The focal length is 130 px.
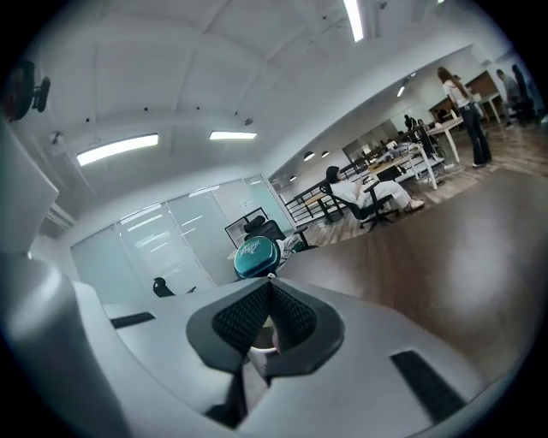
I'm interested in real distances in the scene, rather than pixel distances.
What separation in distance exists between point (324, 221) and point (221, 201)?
280.3 cm

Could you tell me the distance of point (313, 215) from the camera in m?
4.51

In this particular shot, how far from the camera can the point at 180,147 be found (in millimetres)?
2596

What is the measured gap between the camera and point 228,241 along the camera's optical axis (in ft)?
9.41

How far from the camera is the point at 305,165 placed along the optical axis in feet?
17.18

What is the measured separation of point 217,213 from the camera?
9.673 ft

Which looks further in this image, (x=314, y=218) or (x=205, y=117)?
(x=314, y=218)

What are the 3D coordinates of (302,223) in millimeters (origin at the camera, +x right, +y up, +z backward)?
(1109, -281, -4602)

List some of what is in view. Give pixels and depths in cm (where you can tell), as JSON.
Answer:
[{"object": "teal lid", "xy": [255, 257], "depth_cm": 21.1}, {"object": "pale scrap", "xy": [263, 349]}]

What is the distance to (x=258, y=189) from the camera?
413.7 centimetres

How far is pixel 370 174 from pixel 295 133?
2.51m

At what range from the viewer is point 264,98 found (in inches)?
108.89

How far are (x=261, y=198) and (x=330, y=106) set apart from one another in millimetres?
3269

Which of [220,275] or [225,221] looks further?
[225,221]

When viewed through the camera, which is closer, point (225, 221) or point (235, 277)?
point (235, 277)

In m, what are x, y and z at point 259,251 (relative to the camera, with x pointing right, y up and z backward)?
(-0.023, -0.061, -0.218)

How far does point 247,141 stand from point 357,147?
180.59 inches

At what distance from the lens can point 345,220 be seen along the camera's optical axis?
268.6 centimetres
